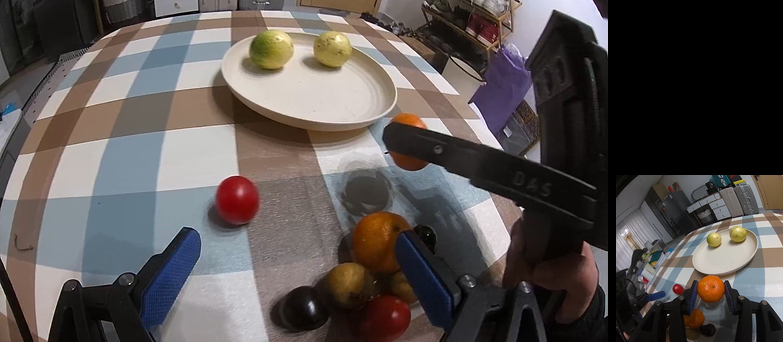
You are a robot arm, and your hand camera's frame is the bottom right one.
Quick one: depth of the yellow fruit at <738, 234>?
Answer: 17.8 cm.
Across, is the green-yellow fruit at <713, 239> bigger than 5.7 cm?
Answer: No.
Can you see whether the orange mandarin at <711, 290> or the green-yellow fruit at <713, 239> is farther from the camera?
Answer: The green-yellow fruit.
